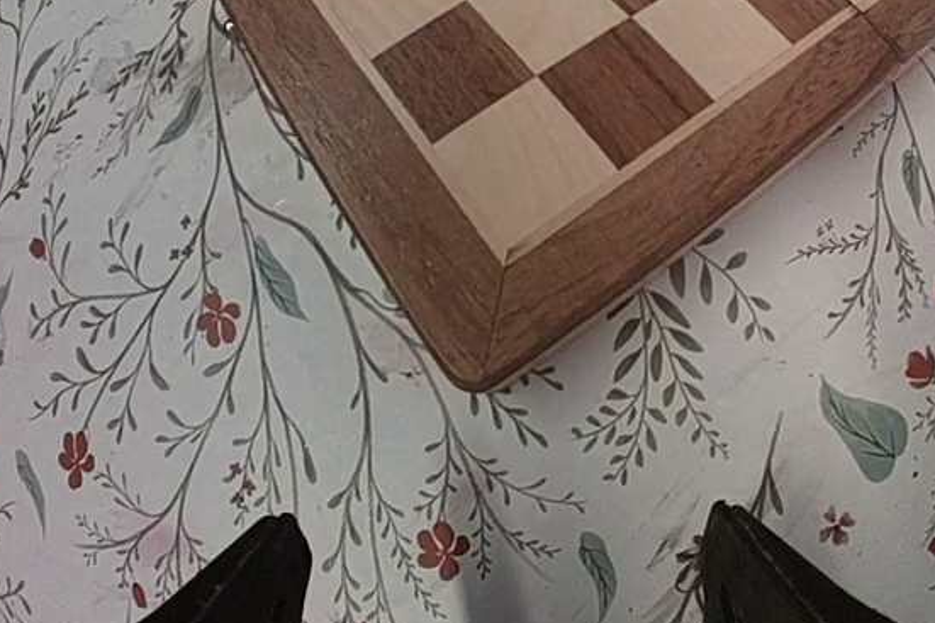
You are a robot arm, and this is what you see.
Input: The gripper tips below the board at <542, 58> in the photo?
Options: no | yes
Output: yes
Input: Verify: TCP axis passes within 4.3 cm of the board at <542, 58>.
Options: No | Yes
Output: No
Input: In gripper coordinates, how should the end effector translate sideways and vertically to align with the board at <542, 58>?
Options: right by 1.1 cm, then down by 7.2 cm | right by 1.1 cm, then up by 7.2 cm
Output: right by 1.1 cm, then up by 7.2 cm
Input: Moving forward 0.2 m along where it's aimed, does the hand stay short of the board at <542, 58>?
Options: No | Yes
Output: No
